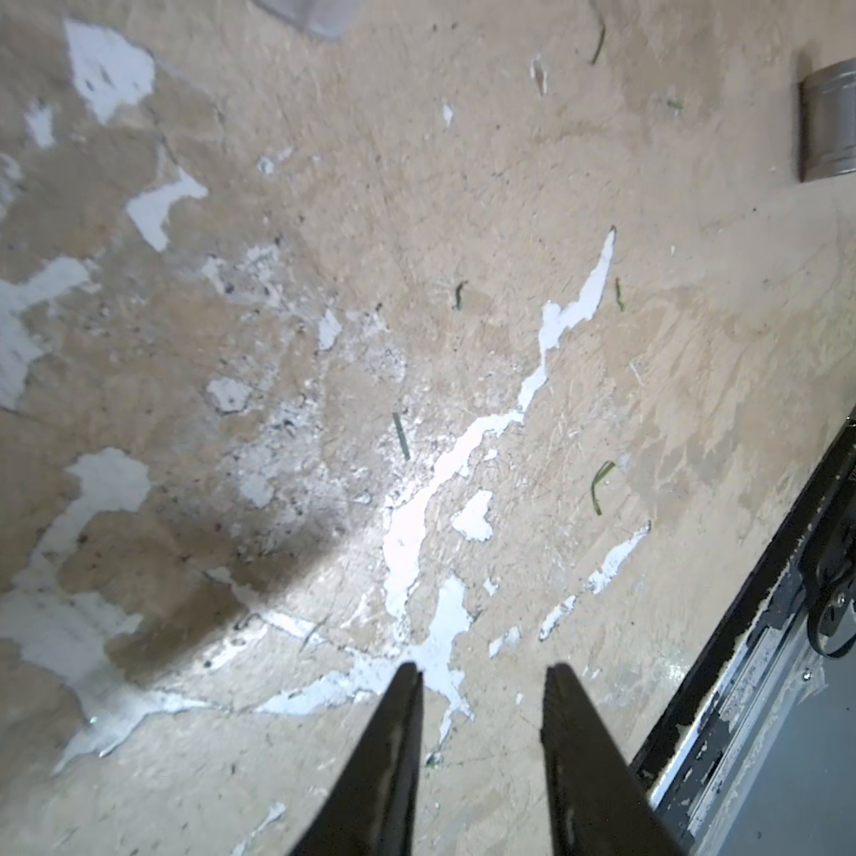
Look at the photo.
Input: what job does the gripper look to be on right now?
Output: No clear task is visible; the gripper is just pointed at a worn floor with nothing between its fingers.
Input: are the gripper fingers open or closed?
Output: They're open, with a clear gap between them.
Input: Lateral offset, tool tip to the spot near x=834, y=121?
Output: 0.173 metres right
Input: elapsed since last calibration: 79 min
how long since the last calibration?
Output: It's been 79 minutes since the last calibration.
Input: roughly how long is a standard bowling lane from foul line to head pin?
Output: It's 60 feet, about 18.3 m.
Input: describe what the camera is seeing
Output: A worn tan floor with peeling pale patches and a few green bits like grass, two dark gripper fingers at the bottom, a dark-edged threshold at lower right and a grey cylindrical object at upper right.
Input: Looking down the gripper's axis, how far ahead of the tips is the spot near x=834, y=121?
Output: 0.210 metres
